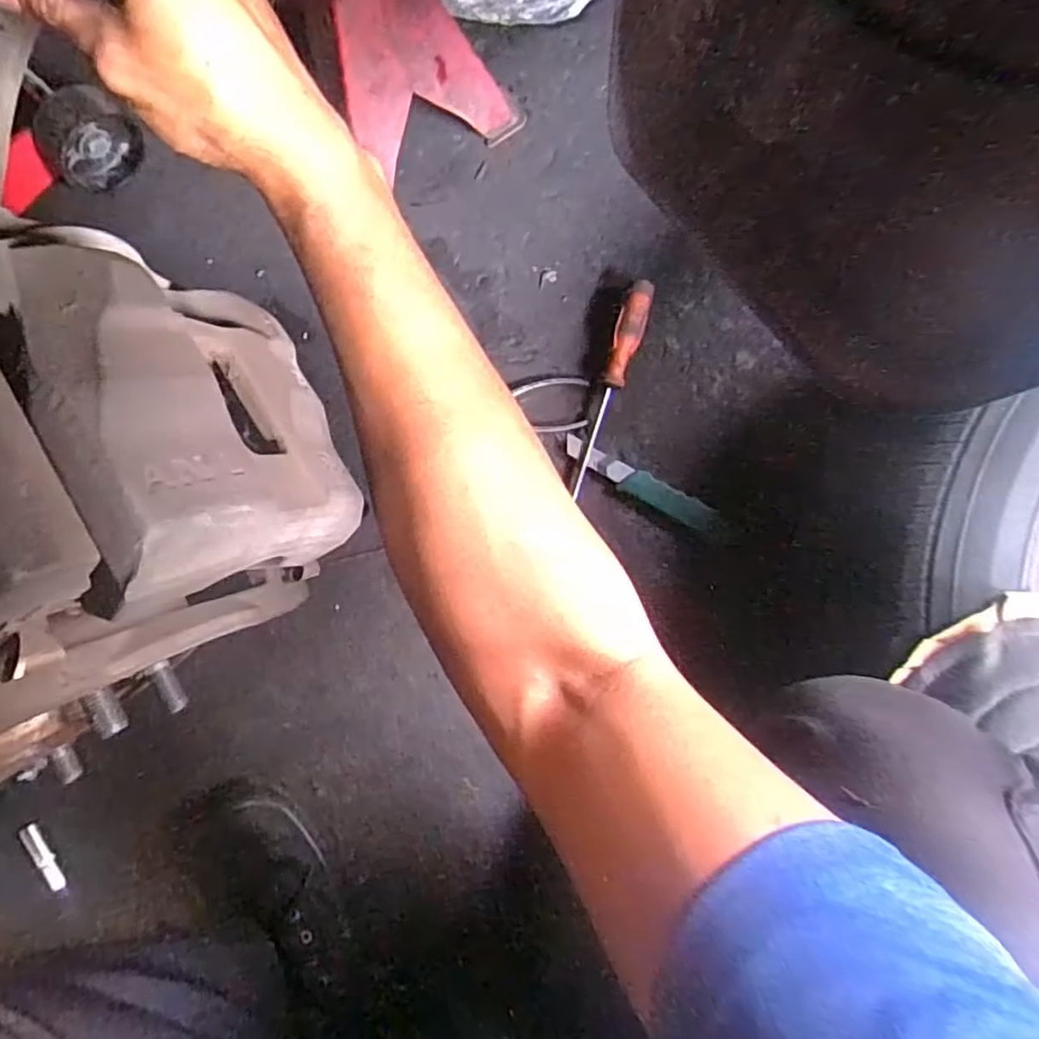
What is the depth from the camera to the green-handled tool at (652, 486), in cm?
62.6
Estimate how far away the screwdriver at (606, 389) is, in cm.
64.1
